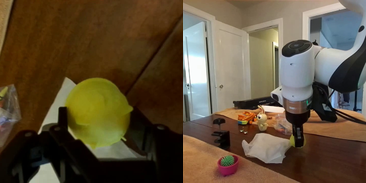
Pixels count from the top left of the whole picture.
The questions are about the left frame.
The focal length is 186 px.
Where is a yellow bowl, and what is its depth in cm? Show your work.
Location: (97, 112)
Endpoints: (91, 78), (107, 146)
Size in the image = √((107 − 91)² + (146 − 78)²) = 70 px
True size ≈ 5.7 cm
Distance = focal length × true size ÷ size in the image = 186 × 5.7 ÷ 70 = 15.1 cm
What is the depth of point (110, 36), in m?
0.192
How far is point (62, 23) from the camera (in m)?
0.216
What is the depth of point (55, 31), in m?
0.223
